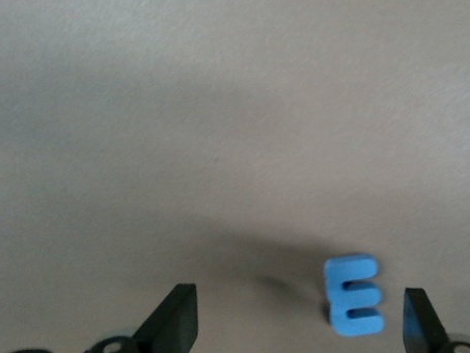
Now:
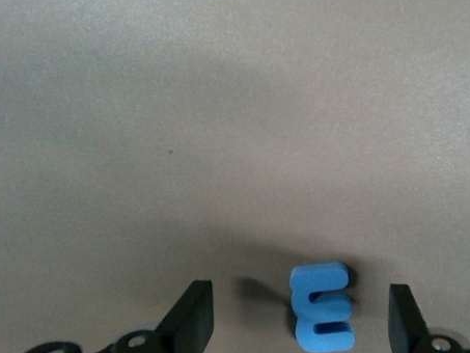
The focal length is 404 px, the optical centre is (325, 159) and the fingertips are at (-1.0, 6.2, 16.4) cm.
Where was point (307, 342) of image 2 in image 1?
[341, 326]
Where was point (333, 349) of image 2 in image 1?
[364, 332]
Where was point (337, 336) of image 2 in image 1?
[368, 321]
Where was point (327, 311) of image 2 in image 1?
[358, 298]
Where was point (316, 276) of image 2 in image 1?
[348, 267]
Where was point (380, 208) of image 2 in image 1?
[401, 205]
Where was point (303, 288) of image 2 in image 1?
[336, 277]
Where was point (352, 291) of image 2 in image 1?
[380, 279]
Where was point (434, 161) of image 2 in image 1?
[450, 161]
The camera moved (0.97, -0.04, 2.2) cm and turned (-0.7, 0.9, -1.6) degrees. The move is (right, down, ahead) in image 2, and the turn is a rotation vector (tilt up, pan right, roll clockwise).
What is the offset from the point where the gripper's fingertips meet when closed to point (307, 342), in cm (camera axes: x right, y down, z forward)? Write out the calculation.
Same point in image 1: (341, 326)
Lens distortion: small
With the camera's turn undone = (341, 326) rotated by (0.7, -0.9, 1.6) degrees = (330, 320)
Disparity in x = 330 − 307 = 23 px
Pixels from centre = 330 − 325 = 5 px
Depth = (focal length × move right − pixels from centre × move ahead) / disparity = (404 × 0.97 − 5 × 2.2) / 23 = (391.88 − 11) / 23 = 380.88 / 23 = 16.6 cm
Right of the camera = (x − centre x) × depth / focal length = (307 − 325) × 16.6 / 404 = -0.7 cm
Down from the camera = (y − centre y) × depth / focal length = (342 − 159) × 16.6 / 404 = 7.5 cm
From the fingertips = (right, down, depth) − fingertips = (-0.7, 7.5, 16.6) − (-1.0, 6.2, 16.4) = (0.3, 1.3, 0.2) cm
Is that point where the fingertips would close? maybe
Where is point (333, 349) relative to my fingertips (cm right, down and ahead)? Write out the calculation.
Same point in image 1: (364, 332)
Lens distortion: small
With the camera's turn undone = (364, 332) rotated by (0.7, -0.9, 1.6) degrees = (353, 327)
Disparity in y = 327 − 349 = -22 px
Pixels from centre = 327 − 159 = 168 px
Depth = (focal length × move down − pixels from centre × move ahead) / disparity = (404 × (-0.04) − 168 × 2.2) / (-22) = (-16.16 − 369.6) / (-22) = -385.76 / (-22) = 17.5 cm
Right of the camera = (x − centre x) × depth / focal length = (333 − 325) × 17.5 / 404 = 0.3 cm
Down from the camera = (y − centre y) × depth / focal length = (349 − 159) × 17.5 / 404 = 8.2 cm
From the fingertips = (right, down, depth) − fingertips = (0.3, 8.2, 17.5) − (-1.0, 6.2, 16.4) = (1.3, 2.0, 1.1) cm
Is that point where the fingertips would close? no
